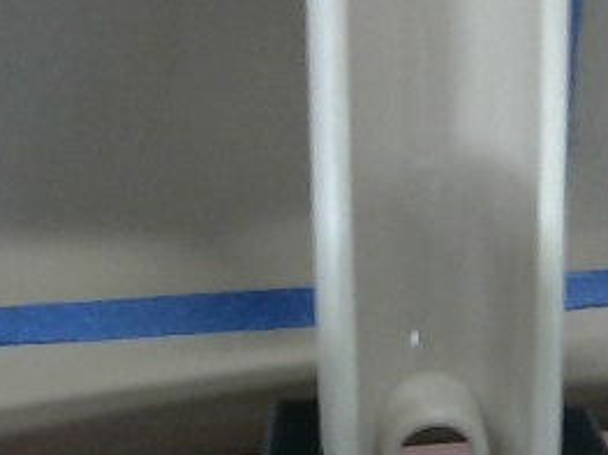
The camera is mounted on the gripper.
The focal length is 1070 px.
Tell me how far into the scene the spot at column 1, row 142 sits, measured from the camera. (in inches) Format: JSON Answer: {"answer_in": 7.8}
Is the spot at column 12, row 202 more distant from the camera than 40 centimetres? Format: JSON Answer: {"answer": false}
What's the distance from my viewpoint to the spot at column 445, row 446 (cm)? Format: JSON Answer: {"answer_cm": 16.8}
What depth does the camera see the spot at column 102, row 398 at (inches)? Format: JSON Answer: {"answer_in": 8.6}
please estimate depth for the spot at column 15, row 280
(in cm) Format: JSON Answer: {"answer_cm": 20.9}
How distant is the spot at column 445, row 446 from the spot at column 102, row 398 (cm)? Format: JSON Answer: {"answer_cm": 8.1}
